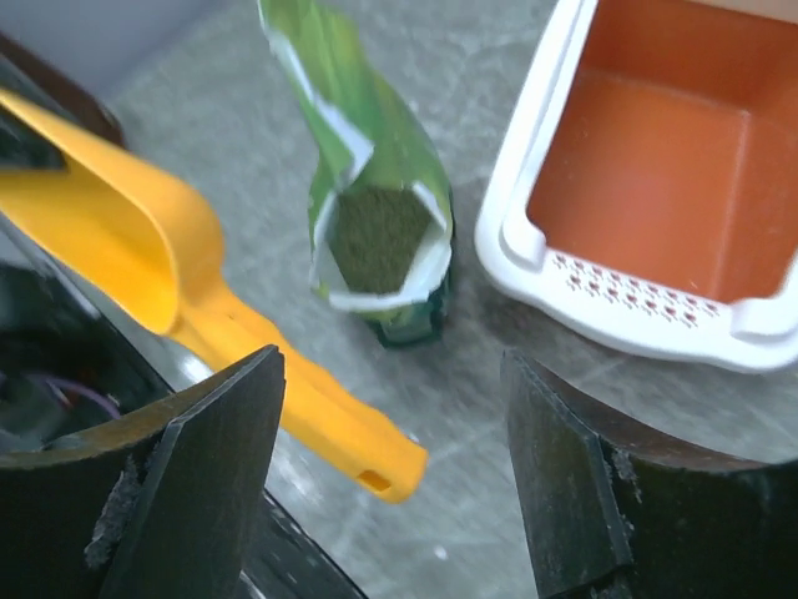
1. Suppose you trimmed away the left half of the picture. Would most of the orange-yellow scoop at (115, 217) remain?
no
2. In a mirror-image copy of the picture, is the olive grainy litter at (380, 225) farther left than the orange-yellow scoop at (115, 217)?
yes
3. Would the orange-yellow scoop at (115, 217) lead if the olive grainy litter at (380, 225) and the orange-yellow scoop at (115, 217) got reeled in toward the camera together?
yes
